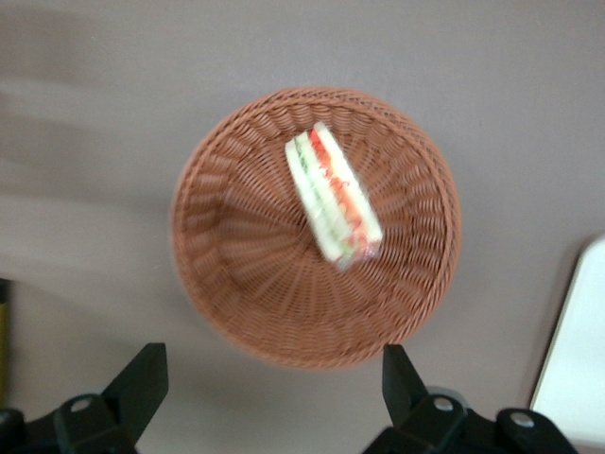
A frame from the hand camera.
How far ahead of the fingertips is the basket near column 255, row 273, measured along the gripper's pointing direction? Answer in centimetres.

Approx. 26 centimetres.

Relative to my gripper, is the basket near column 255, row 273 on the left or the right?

Left.

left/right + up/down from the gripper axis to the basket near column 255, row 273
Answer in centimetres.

4 centimetres left, 4 centimetres down.

